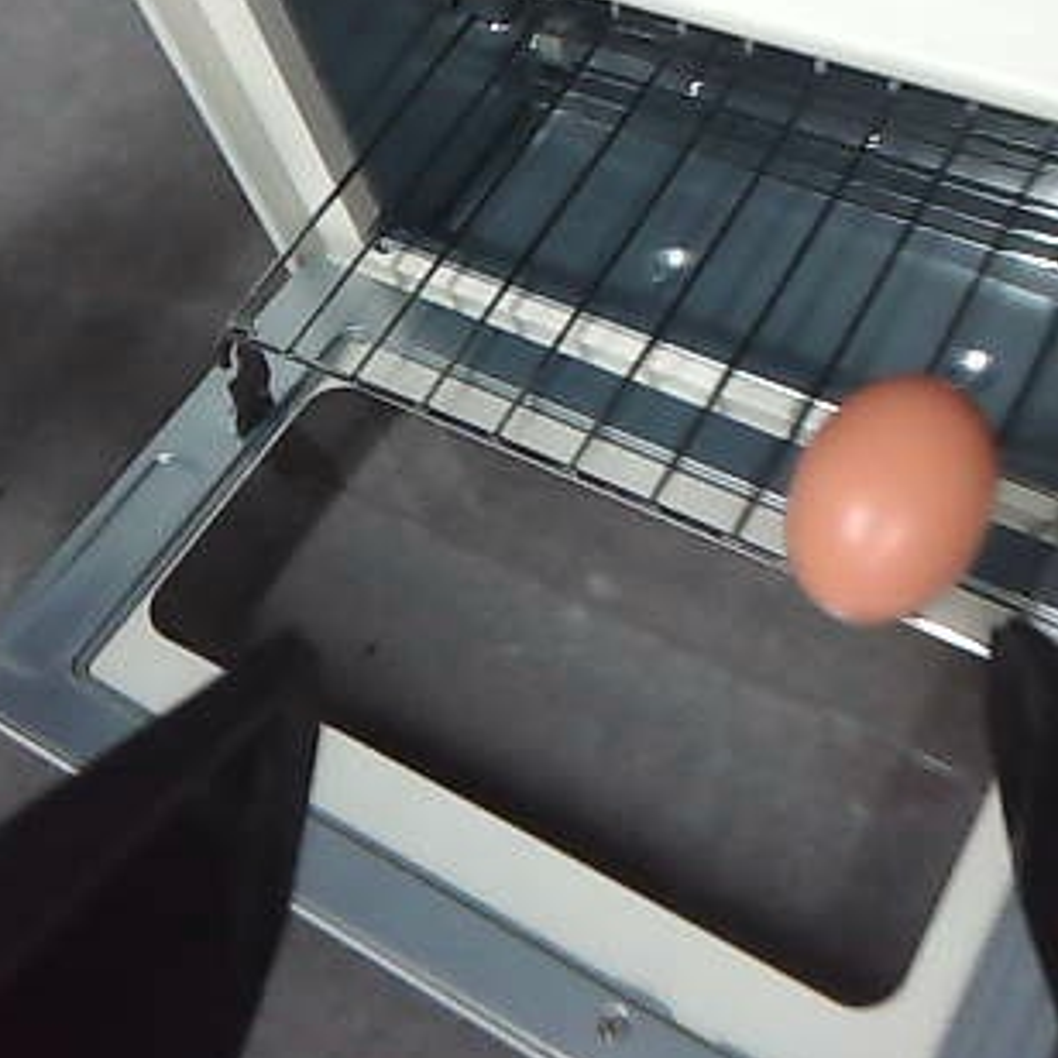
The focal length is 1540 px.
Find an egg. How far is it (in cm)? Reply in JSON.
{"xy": [891, 496], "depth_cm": 34.7}
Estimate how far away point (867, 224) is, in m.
0.495
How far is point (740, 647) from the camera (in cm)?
43.1
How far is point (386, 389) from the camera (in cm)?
46.9
